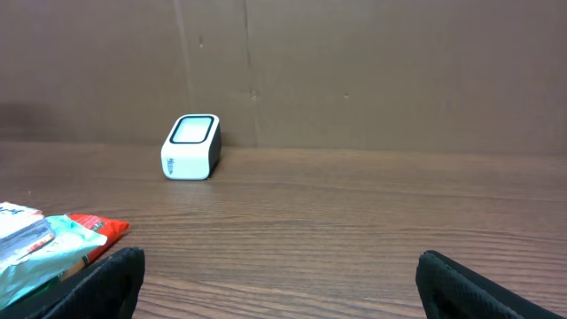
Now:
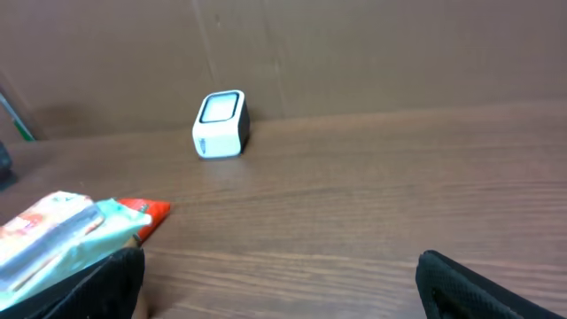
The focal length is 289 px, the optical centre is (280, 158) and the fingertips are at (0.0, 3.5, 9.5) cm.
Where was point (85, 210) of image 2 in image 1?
[33, 225]
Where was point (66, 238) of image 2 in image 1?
[5, 256]
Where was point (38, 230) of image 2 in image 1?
out of view
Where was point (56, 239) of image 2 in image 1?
out of view
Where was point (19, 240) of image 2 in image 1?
out of view
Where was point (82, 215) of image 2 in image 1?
[29, 231]
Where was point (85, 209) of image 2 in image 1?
[33, 224]
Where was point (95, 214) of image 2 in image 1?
[44, 231]
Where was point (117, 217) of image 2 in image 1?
[69, 236]
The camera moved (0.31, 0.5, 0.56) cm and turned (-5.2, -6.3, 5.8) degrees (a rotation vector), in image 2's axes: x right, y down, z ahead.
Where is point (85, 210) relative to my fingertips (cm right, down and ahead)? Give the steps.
Same point in image 1: (33, 225)
Lens distortion: small
With the camera's turn undone = (33, 225) rotated by (5.2, 6.3, -5.8) degrees = (93, 214)
Disparity in x = 93 − 85 = 8 px, too small to triangulate
Estimated depth ≈ 23.1 cm
Right of the camera ≈ -15.8 cm
Down from the camera ≈ 4.2 cm
From the fingertips = (right, down, depth) − fingertips = (-15.8, 4.2, 23.1) − (0.0, 3.5, 9.5) = (-15.8, 0.7, 13.6) cm
Would the fingertips close on that exact spot? no
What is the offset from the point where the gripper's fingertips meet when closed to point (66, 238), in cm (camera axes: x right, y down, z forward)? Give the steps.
Same point in image 1: (5, 256)
Lens distortion: small
With the camera's turn undone = (5, 256) rotated by (5.2, 6.3, -5.8) degrees = (75, 243)
Disparity in x = 75 − 66 = 9 px, too small to triangulate
Estimated depth ≈ 21.9 cm
Right of the camera ≈ -16.5 cm
Down from the camera ≈ 6.2 cm
From the fingertips = (right, down, depth) − fingertips = (-16.5, 6.2, 21.9) − (0.0, 3.5, 9.5) = (-16.5, 2.7, 12.4) cm
Would the fingertips close on that exact spot? no
